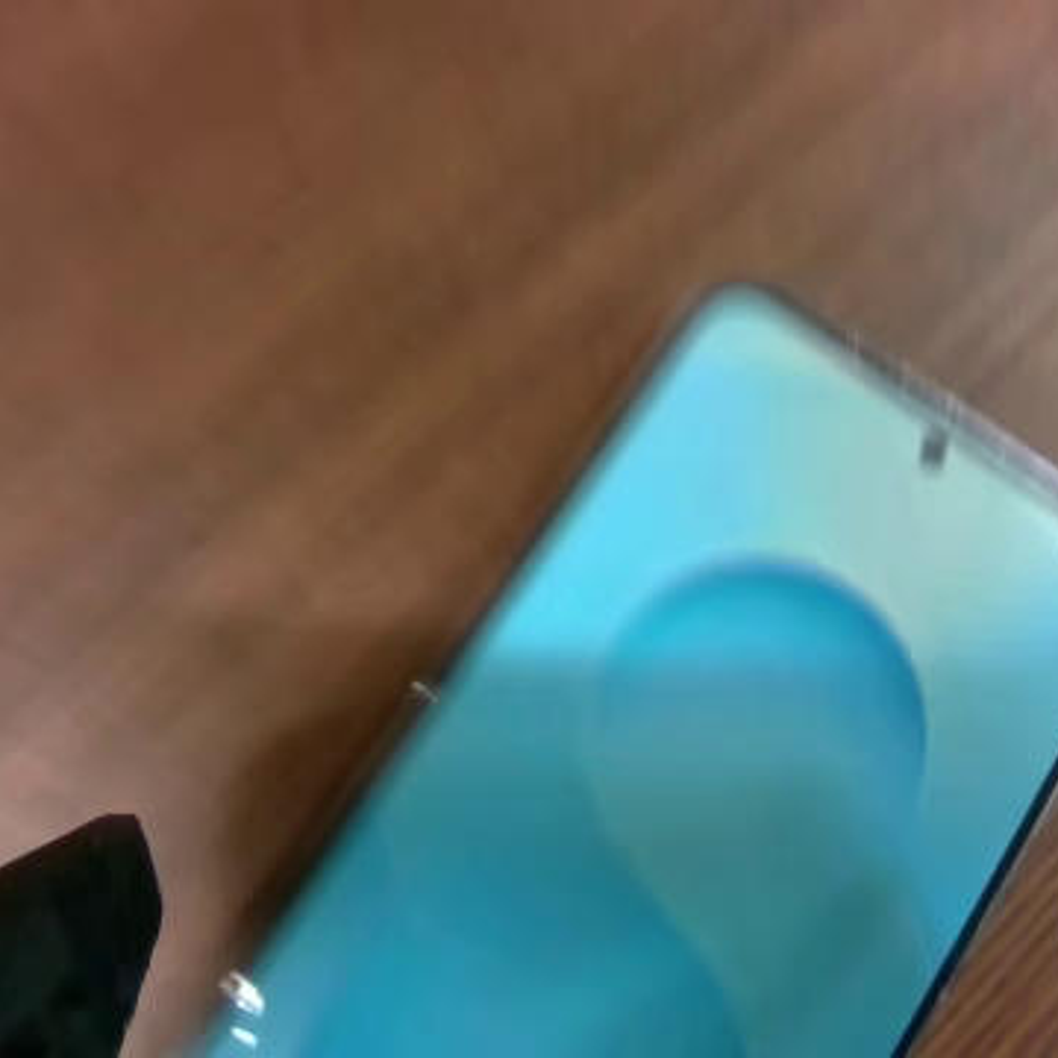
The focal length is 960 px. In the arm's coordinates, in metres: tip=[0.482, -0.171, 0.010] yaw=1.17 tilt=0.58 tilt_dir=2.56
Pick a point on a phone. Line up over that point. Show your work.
Phone: at (677, 847)
Going straight down, the gripper lands at: (602, 826)
Error right in the image ≈ 0.009 m
Error up in the image ≈ -0.003 m
Image right, in the arm's axes = (cos(yaw), sin(yaw)) = (cos(1.17), sin(1.17)) = (0.390, 0.921)
Image up, in the arm's axes = (-sin(yaw), cos(yaw)) = (-0.921, 0.390)
Move = error right × image right + error up × image up = 0.009 × (0.390, 0.921) + (-0.003) × (-0.921, 0.390) = (0.006, 0.007) m
New position = tip + move = (0.482, -0.171) + (0.006, 0.007) = (0.488, -0.164) m
Distance to move = √(0.006² + 0.007²) = 0.009 m
Lined up to begin with (within 0.02 m)? 0.009 < 0.02, so yes
